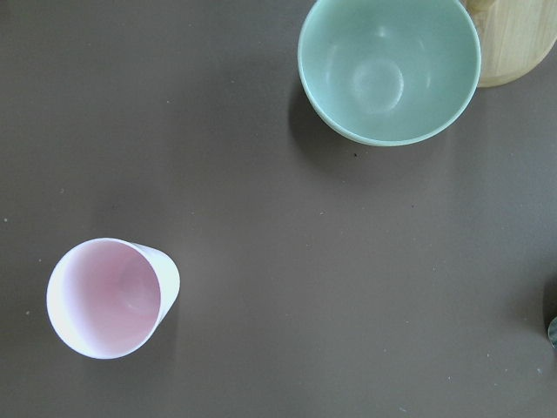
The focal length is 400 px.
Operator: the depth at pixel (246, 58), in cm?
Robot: about 35.5 centimetres
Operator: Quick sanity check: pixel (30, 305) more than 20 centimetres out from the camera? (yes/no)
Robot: yes
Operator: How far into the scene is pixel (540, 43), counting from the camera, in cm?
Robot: about 34.4 centimetres
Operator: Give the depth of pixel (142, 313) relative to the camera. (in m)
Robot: about 0.336 metres
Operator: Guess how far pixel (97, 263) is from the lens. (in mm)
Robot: about 301 millimetres
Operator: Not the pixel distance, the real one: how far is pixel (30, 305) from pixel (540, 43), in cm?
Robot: about 49.1 centimetres
